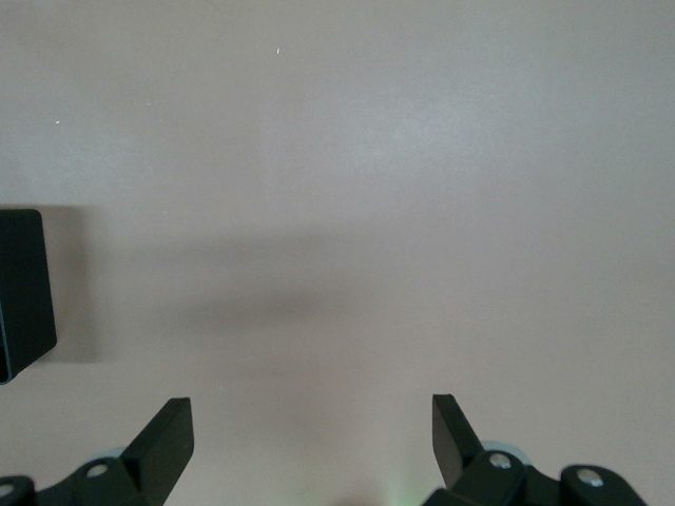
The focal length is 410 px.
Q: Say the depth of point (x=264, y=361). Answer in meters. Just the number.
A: 0.653
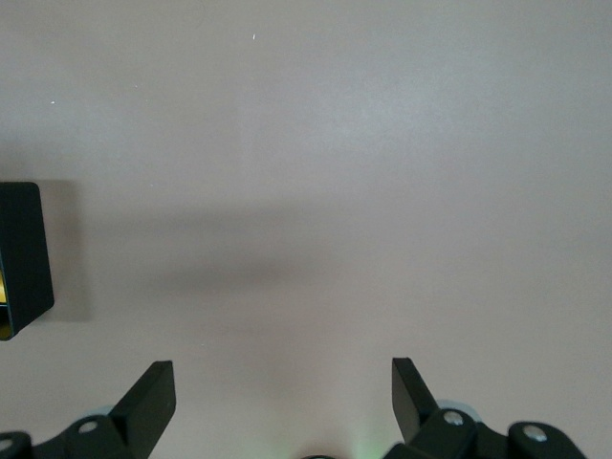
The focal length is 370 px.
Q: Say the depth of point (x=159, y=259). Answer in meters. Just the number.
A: 0.636
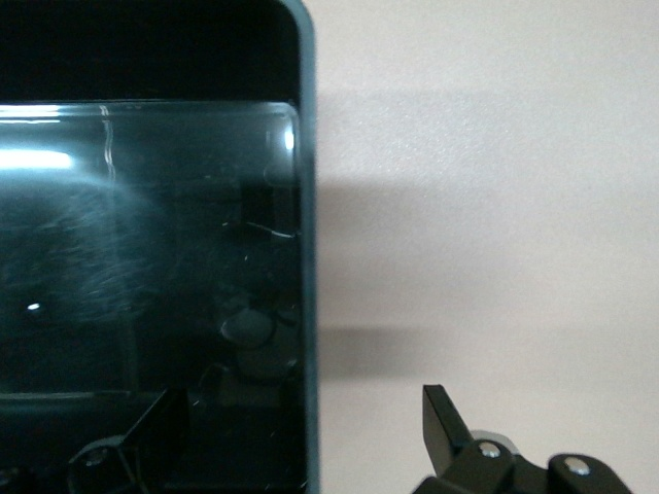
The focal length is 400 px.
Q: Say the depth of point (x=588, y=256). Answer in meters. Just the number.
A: 0.213
